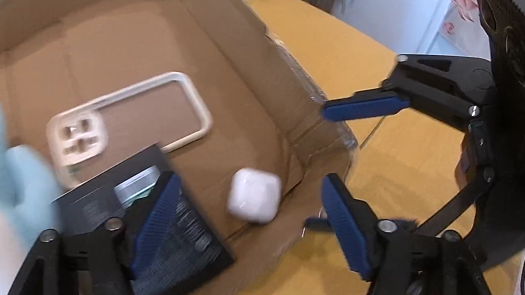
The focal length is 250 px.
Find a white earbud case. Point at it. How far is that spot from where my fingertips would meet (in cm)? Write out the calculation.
Where the fingertips would meet: pixel (246, 175), depth ≈ 13.1 cm
White earbud case: pixel (254, 196), depth ≈ 19.6 cm
Ahead = object depth - fingertip depth = 19.6 - 13.1 = 6.5 cm
Right of the fingertips ≈ 0.7 cm
Down from the fingertips ≈ 3.6 cm
Distance = sqrt(ahead^2 + right^2 + down^2) = sqrt(6.5^2 + 0.7^2 + 3.6^2) = 7.5 cm
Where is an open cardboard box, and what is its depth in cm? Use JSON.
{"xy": [230, 1], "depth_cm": 22.8}
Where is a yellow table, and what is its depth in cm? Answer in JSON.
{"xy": [385, 160], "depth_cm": 27.3}
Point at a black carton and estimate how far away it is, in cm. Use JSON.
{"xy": [187, 244], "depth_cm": 14.3}
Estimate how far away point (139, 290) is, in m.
0.119
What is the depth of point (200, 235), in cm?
14.7
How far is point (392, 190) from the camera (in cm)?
24.4
